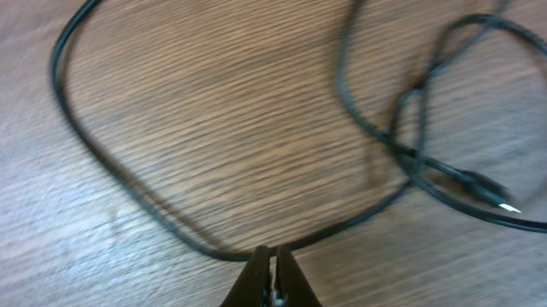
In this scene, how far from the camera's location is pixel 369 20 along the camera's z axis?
14.1cm

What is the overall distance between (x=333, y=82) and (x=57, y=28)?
0.136 meters

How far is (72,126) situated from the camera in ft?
0.452

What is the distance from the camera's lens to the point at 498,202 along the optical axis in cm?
12.5

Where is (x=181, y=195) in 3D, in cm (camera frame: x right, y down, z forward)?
(-4.0, 1.8, 13.1)

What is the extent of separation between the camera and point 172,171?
133mm

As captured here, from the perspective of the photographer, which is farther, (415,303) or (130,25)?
(130,25)

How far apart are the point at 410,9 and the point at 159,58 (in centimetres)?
12.0

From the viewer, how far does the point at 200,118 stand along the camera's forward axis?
13.6 centimetres

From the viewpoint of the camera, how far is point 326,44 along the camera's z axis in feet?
0.458

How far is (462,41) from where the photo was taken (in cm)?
13.8

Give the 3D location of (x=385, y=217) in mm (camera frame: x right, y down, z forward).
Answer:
(48, 27, 127)

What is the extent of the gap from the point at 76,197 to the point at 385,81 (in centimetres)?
14.8

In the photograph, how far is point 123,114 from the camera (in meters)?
0.138

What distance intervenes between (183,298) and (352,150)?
0.095 metres

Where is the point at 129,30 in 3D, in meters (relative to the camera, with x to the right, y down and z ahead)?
(-0.069, -0.059, 0.144)

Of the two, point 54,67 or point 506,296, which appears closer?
point 506,296

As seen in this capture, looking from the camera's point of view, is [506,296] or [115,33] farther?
[115,33]

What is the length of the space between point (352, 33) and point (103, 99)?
0.120m

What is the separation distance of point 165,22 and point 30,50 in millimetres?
67

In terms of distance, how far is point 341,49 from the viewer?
0.139 meters
